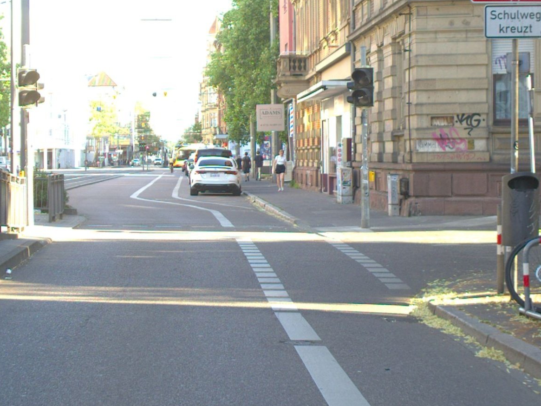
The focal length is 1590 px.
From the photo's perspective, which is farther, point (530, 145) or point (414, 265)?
point (530, 145)

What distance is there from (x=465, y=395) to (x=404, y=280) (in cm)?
866

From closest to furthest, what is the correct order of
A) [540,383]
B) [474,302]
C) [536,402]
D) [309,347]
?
[536,402] < [540,383] < [309,347] < [474,302]

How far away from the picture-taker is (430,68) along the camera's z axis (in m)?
34.3

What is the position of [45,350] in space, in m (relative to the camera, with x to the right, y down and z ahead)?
(-1.74, 1.13, 12.25)

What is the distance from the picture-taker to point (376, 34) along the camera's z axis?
42.6m

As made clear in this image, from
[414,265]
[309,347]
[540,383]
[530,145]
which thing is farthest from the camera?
[530,145]

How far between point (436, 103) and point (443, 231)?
18.8ft

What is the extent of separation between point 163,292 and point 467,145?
699 inches

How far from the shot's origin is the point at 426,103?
34.8 metres

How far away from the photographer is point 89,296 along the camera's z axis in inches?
661

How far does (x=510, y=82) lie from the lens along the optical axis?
113ft

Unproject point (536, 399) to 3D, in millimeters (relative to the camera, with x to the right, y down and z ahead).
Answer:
(1692, 1242, 10222)

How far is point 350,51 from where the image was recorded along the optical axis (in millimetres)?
51489

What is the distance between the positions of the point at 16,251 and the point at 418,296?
21.2 feet

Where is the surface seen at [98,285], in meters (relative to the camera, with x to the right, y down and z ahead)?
(-1.95, 0.93, 17.99)

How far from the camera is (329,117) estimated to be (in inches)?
2337

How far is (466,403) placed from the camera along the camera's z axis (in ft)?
32.6

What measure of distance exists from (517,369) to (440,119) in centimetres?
2286

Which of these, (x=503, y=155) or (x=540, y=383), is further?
(x=503, y=155)

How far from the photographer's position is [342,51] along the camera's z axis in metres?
54.6

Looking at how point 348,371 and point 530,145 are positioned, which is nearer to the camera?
point 348,371

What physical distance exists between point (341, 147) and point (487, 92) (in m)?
20.2
